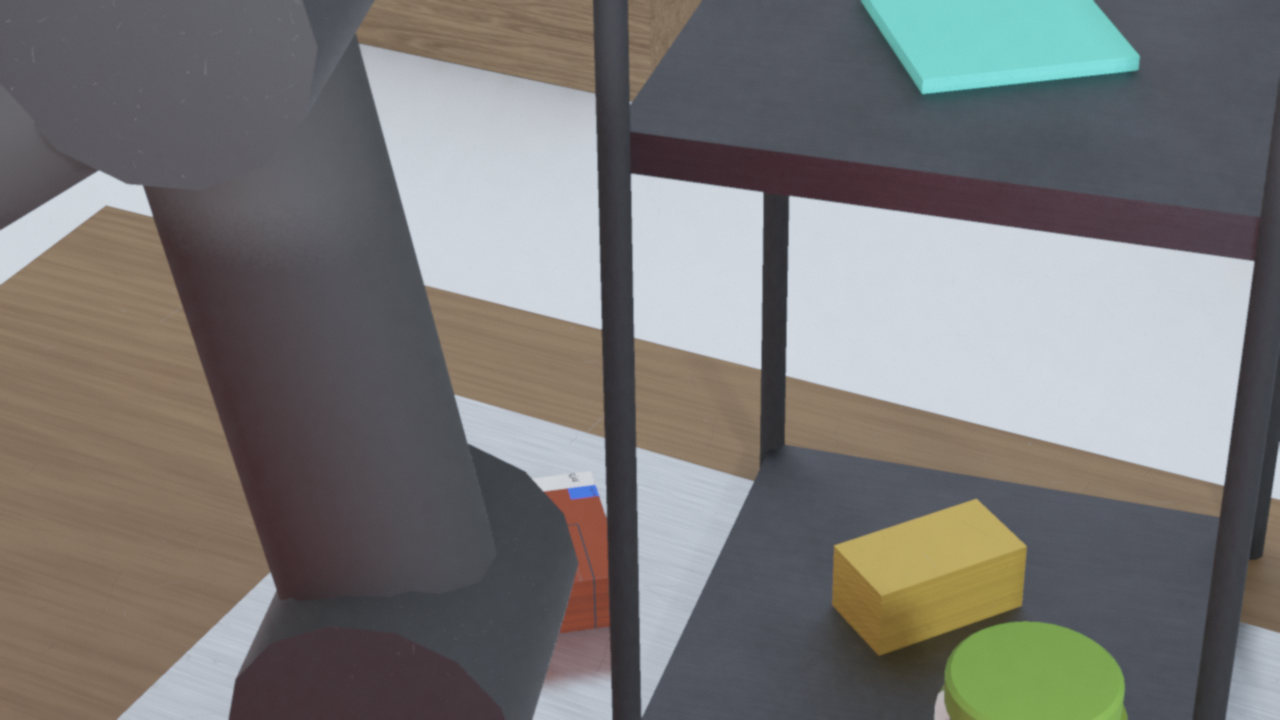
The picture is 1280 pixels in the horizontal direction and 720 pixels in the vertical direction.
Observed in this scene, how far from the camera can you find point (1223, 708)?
99.2 cm

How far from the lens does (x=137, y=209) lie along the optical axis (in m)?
2.88

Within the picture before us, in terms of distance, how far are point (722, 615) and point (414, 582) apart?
327 mm

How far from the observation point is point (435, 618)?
87.5 cm

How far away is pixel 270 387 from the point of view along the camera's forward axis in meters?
0.83

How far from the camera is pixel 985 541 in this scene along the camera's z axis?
3.835 feet

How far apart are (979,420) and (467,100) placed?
2.894 ft

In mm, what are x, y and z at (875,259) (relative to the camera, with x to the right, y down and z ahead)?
(254, -109, 2760)

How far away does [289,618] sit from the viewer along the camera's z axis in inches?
34.69

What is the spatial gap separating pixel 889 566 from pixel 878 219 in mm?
1703

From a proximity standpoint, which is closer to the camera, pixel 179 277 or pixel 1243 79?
pixel 179 277

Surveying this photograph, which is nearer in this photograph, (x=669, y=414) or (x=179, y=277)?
(x=179, y=277)

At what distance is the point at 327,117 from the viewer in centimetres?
79.8

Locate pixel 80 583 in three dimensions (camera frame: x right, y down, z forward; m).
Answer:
(-0.271, 0.108, 1.238)

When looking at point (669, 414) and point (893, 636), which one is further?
point (669, 414)

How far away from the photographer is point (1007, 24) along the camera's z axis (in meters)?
1.00

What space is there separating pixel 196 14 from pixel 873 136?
0.29 metres

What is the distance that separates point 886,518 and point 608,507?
0.25 metres

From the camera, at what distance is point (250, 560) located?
1.25 meters

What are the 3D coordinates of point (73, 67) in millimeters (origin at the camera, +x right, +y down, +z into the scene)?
(-169, -87, 761)

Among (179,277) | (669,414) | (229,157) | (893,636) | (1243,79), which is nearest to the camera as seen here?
(229,157)

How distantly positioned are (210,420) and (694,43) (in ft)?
1.51

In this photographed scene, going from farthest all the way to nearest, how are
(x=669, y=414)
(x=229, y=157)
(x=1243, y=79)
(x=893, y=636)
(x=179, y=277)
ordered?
1. (x=669, y=414)
2. (x=893, y=636)
3. (x=1243, y=79)
4. (x=179, y=277)
5. (x=229, y=157)
